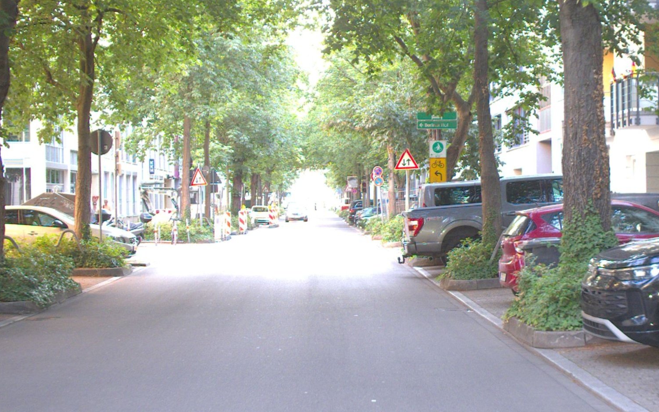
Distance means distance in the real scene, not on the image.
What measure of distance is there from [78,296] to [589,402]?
49.3ft

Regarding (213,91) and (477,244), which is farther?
(213,91)

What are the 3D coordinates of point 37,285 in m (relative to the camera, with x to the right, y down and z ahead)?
(-4.48, 1.22, 23.30)

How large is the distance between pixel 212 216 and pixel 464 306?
51.4m

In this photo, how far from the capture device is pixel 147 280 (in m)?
30.8

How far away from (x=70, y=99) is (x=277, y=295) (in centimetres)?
881

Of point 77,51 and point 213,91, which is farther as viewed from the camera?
point 213,91

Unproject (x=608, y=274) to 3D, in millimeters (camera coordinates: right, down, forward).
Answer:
(2605, 637, 14040)

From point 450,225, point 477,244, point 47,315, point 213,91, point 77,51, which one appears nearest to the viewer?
point 47,315

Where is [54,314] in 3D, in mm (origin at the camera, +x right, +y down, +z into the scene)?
(-4133, 1615, 22775)

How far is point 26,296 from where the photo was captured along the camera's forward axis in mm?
22950

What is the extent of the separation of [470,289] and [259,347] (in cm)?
1071

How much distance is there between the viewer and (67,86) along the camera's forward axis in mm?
37267

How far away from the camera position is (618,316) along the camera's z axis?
13.9 meters

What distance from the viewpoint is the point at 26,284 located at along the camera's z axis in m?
23.4

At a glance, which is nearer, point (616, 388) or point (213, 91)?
point (616, 388)

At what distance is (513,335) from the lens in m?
17.9

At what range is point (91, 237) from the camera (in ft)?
112

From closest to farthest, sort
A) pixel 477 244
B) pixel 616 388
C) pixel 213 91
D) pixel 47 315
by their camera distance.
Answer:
1. pixel 616 388
2. pixel 47 315
3. pixel 477 244
4. pixel 213 91

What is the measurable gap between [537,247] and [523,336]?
2.30m

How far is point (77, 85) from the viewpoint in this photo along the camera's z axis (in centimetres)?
3510

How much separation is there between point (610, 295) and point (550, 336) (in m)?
1.54

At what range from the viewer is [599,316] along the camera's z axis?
47.7 ft
